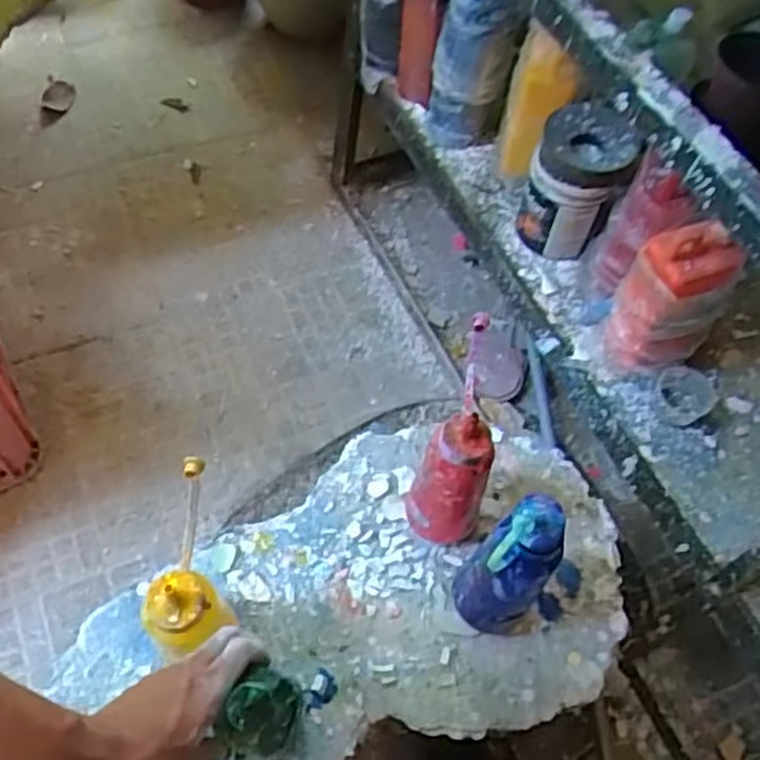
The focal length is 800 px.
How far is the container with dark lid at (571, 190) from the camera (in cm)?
103.6
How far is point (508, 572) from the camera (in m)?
0.651
